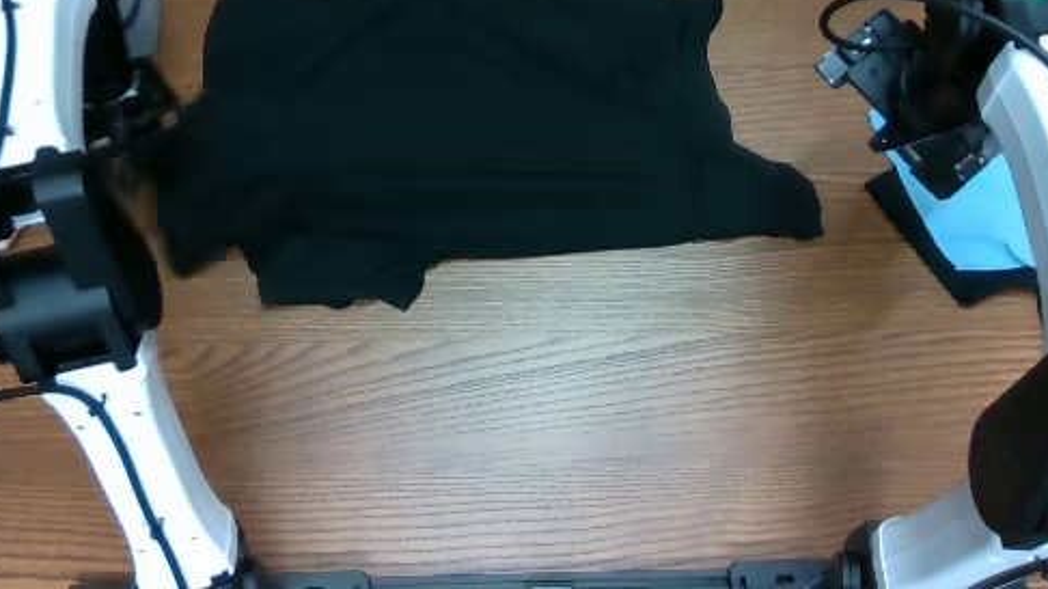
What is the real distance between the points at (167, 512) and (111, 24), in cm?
33.9
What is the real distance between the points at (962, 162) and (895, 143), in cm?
5.2
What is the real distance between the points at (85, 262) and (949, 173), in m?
0.595
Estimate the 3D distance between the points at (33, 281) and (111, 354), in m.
0.059
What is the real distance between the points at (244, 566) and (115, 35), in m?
0.391
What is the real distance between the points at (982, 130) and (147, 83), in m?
0.640
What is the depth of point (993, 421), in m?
0.494
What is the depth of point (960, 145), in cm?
71.4
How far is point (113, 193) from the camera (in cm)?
55.1
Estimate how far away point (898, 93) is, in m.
0.696
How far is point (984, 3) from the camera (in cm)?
55.2
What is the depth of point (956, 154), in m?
0.713
